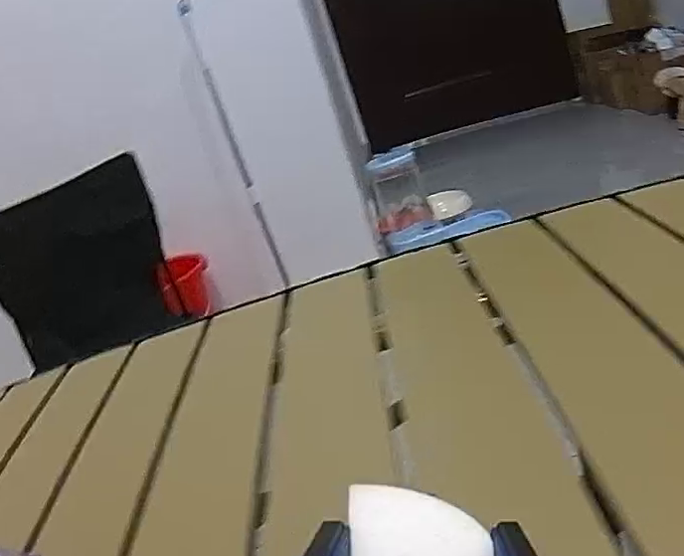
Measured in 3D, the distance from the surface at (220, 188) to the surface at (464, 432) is 151 cm.
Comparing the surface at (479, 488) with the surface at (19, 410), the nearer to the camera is the surface at (479, 488).
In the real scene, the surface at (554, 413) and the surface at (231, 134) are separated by 151 cm, point to point.
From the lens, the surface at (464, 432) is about 28 cm away.
